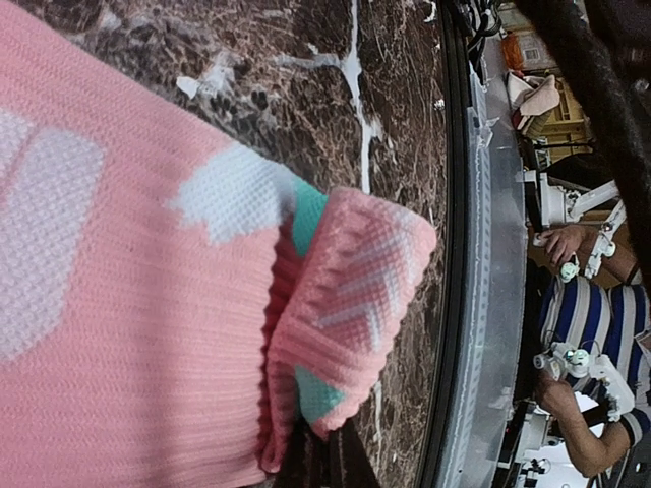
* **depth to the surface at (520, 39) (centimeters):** 54.7
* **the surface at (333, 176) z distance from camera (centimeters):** 11.5
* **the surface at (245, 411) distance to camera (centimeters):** 7.7
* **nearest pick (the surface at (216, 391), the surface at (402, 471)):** surface at (216, 391)
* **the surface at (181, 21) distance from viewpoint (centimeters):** 6.8
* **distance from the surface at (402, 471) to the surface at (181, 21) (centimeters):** 22.3
